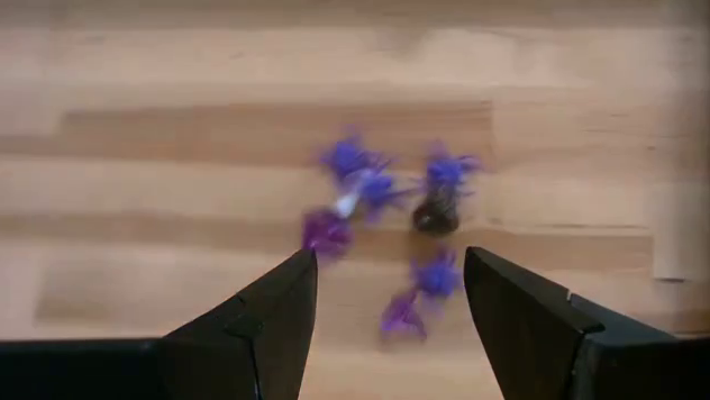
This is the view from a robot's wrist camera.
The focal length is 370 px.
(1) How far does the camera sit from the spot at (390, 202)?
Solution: Approx. 176 mm
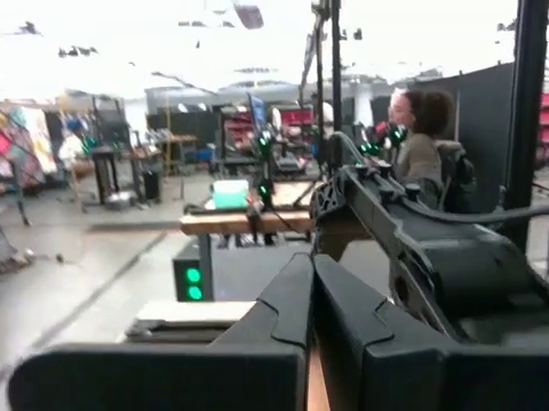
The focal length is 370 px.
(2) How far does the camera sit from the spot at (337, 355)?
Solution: Approx. 76 mm
